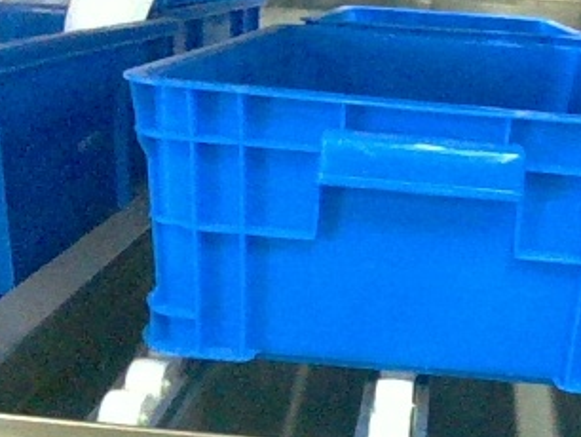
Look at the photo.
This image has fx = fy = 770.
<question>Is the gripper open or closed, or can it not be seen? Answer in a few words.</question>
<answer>No gripper is visible</answer>
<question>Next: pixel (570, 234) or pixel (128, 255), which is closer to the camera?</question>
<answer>pixel (570, 234)</answer>
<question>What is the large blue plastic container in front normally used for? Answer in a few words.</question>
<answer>Storing and carrying items</answer>
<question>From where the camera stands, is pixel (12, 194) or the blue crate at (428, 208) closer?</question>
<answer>the blue crate at (428, 208)</answer>
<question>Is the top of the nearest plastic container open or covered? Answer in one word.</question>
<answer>Open</answer>
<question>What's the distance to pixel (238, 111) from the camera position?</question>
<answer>38.5 centimeters</answer>
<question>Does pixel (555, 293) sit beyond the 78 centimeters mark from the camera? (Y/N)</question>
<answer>N</answer>
